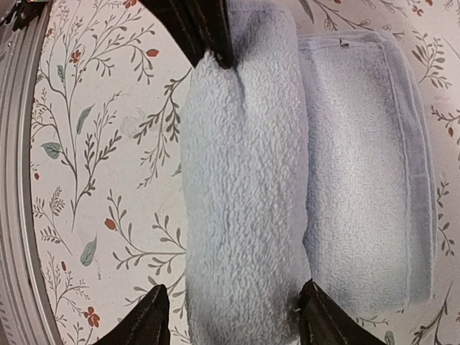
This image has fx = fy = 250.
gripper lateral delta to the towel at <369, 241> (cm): right by 7.9
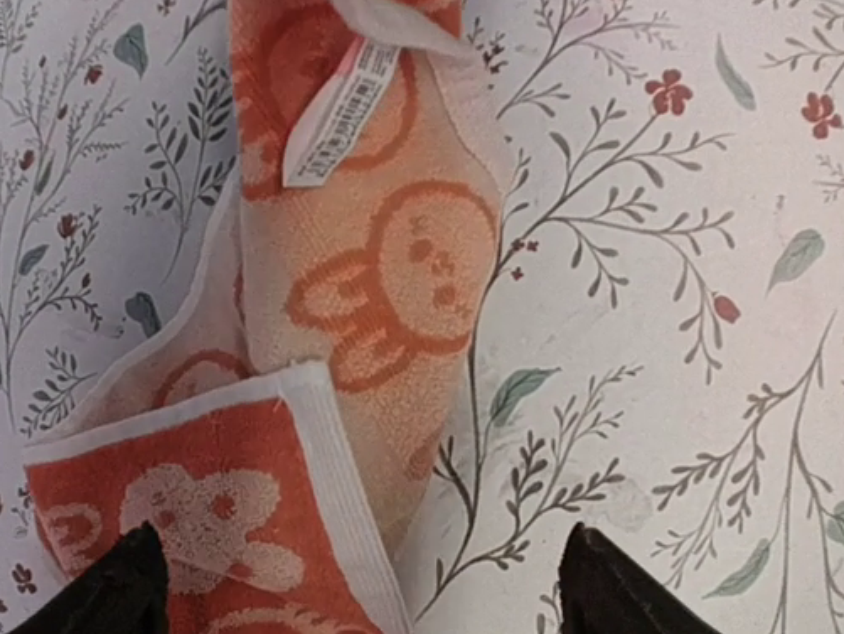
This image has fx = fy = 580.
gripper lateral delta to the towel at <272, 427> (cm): left by 2.4
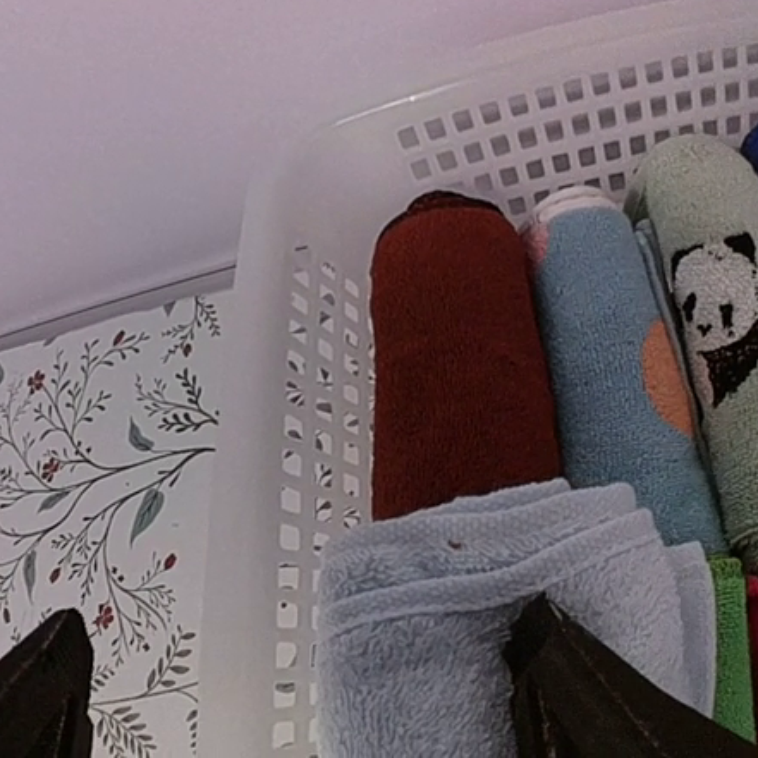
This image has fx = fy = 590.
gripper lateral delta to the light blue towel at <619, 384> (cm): right by 9.4
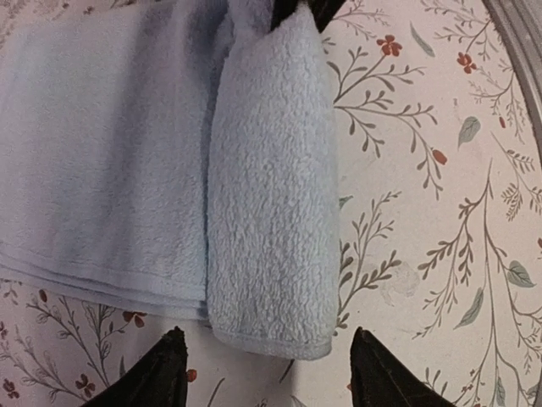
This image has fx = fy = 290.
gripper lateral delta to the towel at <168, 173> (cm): left by 5.2
